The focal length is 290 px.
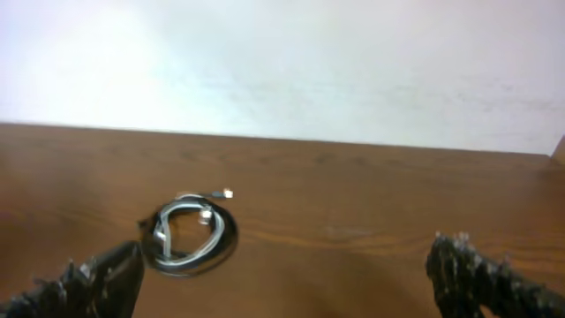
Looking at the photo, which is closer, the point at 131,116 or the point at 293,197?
the point at 293,197

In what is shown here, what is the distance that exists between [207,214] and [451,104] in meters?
0.596

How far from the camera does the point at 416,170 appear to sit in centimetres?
64.2

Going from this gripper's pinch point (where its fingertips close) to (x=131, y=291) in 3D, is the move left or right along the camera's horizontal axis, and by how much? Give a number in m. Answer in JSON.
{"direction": "left", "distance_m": 0.045}

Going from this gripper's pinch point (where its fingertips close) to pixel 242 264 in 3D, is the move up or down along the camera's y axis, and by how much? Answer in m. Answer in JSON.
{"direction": "down", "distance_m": 0.132}

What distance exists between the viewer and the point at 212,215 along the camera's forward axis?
51.2 centimetres

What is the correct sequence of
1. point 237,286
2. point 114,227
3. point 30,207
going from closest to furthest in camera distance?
point 237,286, point 114,227, point 30,207

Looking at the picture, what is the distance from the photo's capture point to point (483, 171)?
24.86 inches

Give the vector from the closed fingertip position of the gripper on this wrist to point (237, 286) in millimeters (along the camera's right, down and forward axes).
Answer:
(-61, 153, 322)

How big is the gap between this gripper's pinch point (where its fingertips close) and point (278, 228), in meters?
0.423

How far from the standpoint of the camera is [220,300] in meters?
0.400

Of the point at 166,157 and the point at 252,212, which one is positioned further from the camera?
the point at 166,157

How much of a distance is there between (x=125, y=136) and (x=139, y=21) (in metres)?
0.309

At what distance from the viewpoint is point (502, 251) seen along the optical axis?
457mm

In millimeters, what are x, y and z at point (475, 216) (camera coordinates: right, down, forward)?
(359, 108, 521)

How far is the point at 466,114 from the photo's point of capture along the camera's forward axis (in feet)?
2.205

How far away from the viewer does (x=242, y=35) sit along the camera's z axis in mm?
646

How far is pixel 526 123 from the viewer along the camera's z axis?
66.3 cm

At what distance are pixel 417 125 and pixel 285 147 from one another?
1.080ft

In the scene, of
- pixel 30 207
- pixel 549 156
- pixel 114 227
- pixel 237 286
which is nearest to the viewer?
pixel 237 286

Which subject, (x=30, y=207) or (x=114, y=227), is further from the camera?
(x=30, y=207)

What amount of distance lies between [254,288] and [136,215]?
278 mm

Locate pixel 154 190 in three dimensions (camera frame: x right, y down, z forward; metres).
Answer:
(-0.264, 0.068, 0.600)

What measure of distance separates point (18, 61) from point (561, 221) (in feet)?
4.220

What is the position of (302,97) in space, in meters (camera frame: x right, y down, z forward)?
(0.056, -0.148, 0.706)

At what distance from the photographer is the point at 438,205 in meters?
0.547

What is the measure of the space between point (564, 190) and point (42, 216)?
102.9 centimetres
